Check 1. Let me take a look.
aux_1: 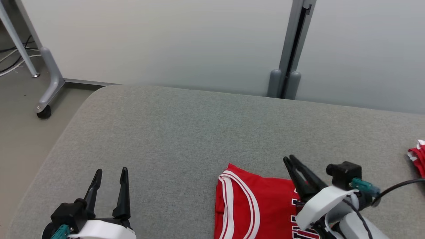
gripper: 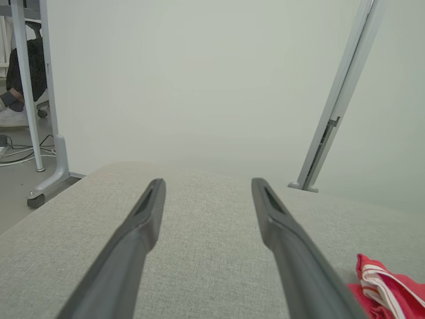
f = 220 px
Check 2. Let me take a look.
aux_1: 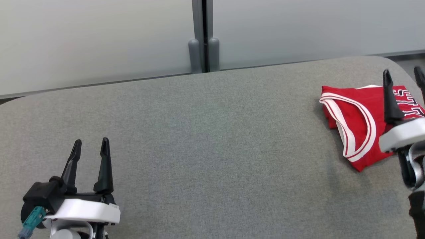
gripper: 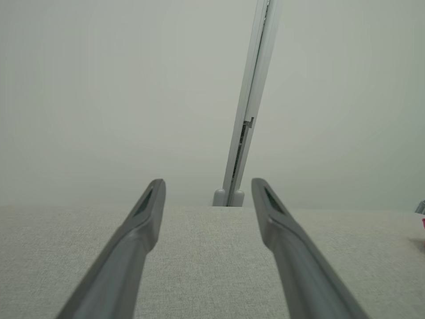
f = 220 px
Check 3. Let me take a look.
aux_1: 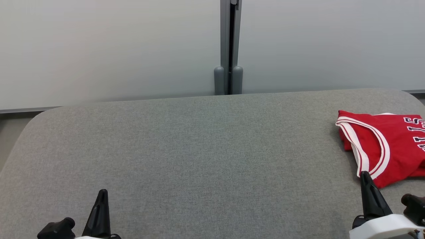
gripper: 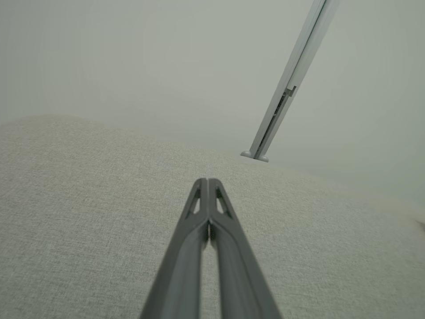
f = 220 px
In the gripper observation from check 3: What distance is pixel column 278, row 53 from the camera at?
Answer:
Approximately 65.1 cm
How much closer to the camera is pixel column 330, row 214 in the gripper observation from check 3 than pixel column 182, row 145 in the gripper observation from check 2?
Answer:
33.3 cm
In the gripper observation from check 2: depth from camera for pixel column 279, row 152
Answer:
Approximately 74.1 cm
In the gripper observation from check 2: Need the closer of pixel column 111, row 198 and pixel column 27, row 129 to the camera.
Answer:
Pixel column 27, row 129
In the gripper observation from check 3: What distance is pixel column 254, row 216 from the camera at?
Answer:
Approximately 27.7 cm
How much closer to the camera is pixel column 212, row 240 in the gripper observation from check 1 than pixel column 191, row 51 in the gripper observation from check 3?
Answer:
37.0 cm
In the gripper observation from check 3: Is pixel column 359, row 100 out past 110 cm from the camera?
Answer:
No
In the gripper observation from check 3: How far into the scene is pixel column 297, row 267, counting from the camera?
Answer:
Approximately 22.7 cm
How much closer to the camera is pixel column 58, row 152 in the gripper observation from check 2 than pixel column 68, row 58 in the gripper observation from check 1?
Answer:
13.2 cm
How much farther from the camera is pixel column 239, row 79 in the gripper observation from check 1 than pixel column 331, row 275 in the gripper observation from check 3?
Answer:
47.5 cm
